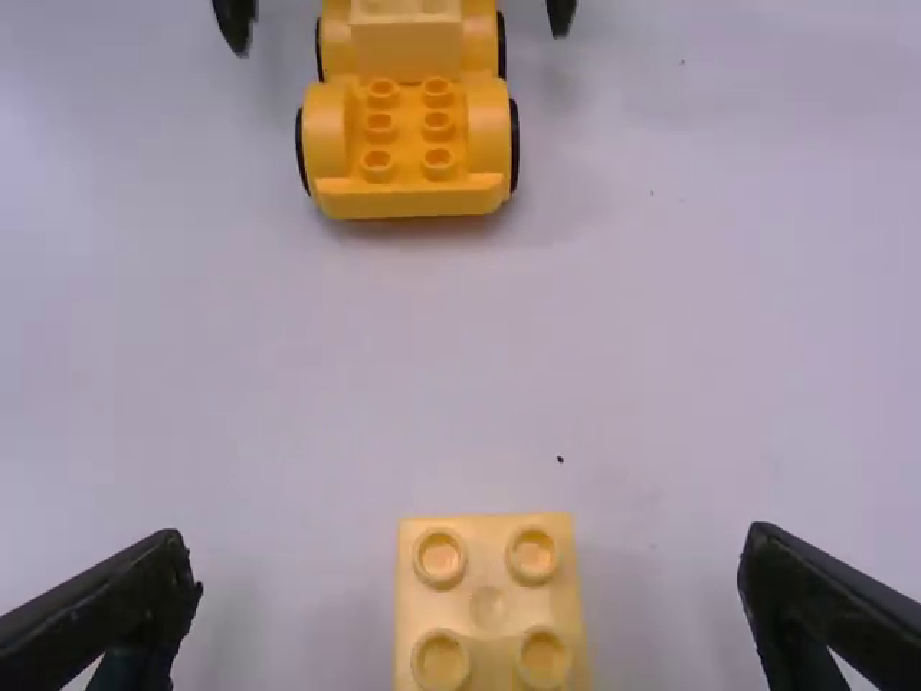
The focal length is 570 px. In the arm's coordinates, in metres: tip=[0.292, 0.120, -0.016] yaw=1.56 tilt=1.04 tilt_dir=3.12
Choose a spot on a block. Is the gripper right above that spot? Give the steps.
Block: pixel (490, 612)
Where the gripper would land: (466, 564)
Offset right in the picture ≈ 0.004 m
Offset up in the picture ≈ -0.007 m
Picture right, in the arm's axes = (cos(yaw), sin(yaw)) = (cos(1.56), sin(1.56)) = (0.011, 1.000)
Picture up, in the arm's axes = (-sin(yaw), cos(yaw)) = (-1.000, 0.011)
Move = offset right * picture right + offset up * picture up = 0.004 * (0.011, 1.000) + (-0.007) * (-1.000, 0.011) = (0.007, 0.004) m
Goal = tip + move = (0.292, 0.120) + (0.007, 0.004) = (0.299, 0.124) m
Distance to move = sqrt(0.007^2 + 0.004^2) = 0.008 m
Lined up (within 0.02 m)? 0.008 < 0.02, so yes
